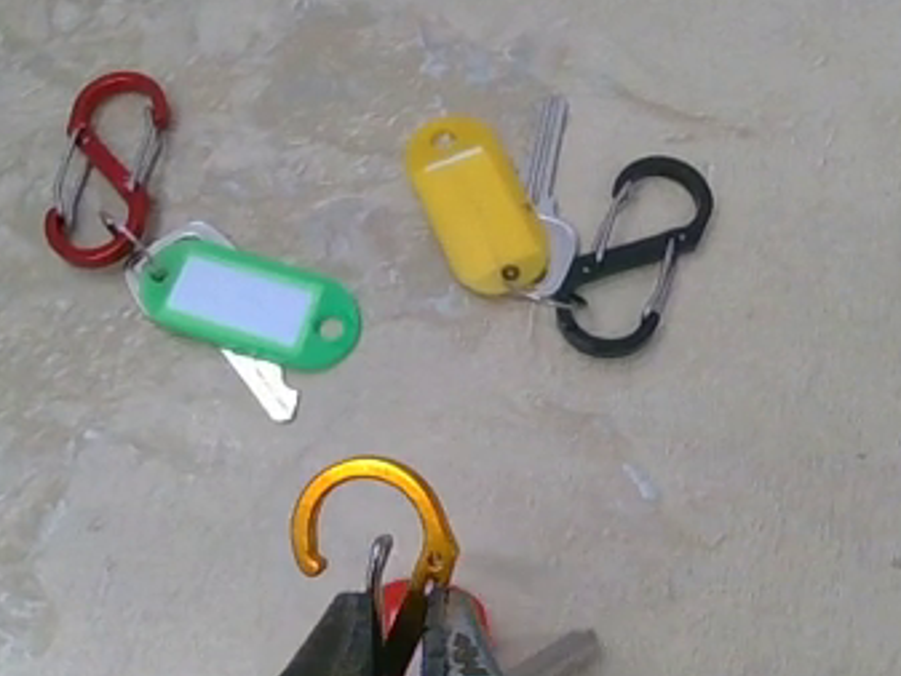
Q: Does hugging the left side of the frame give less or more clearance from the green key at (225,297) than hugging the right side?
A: less
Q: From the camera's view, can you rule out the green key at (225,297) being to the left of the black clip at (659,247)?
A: no
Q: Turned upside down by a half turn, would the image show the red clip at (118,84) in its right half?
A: yes
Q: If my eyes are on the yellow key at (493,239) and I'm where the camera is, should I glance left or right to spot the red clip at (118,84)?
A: left
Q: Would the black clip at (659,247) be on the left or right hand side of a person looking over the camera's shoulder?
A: right
